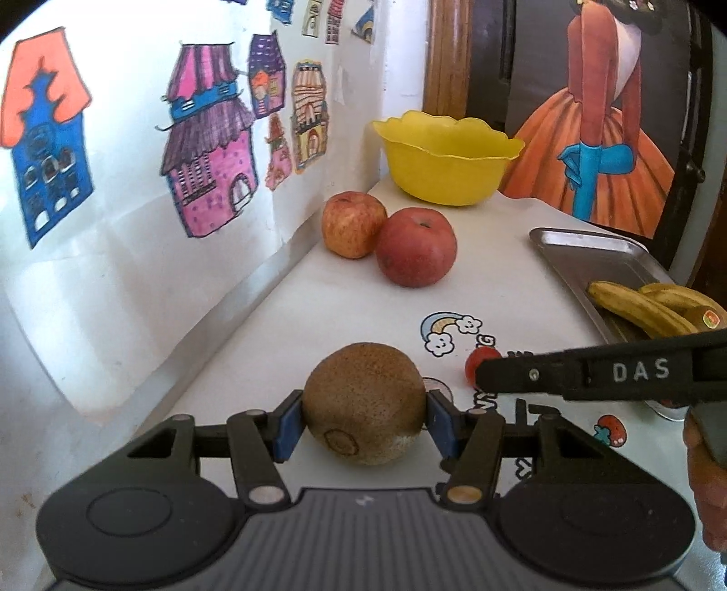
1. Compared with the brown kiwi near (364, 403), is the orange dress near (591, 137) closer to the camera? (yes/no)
No
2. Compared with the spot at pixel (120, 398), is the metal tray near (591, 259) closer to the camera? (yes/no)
No
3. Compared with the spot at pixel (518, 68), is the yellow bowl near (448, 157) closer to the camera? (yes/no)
Yes
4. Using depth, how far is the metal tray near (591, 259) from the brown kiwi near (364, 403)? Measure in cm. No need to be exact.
Approx. 38cm
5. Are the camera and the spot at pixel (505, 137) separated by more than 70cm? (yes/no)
No
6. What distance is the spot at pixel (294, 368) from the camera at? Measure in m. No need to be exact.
Approx. 0.20m
